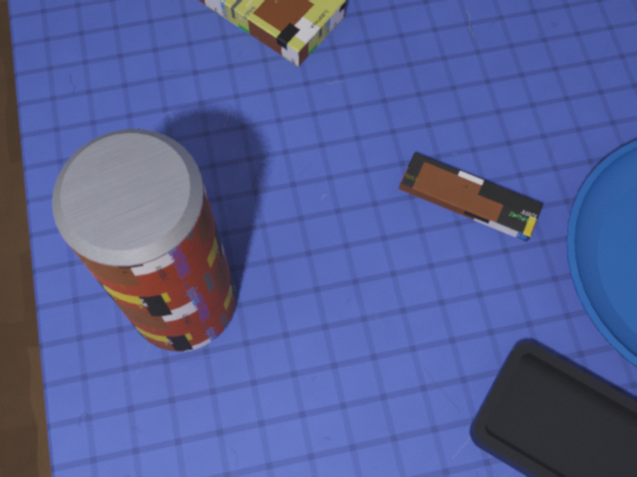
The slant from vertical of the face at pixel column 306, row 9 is 90°.
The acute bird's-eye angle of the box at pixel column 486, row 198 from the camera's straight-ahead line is 66°.
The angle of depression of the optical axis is 69°.
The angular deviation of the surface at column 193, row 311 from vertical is 0°.
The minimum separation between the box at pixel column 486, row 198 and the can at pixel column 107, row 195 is 0.100 metres.
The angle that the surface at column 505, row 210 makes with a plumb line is 90°.
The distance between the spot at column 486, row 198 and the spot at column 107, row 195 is 0.211 metres.
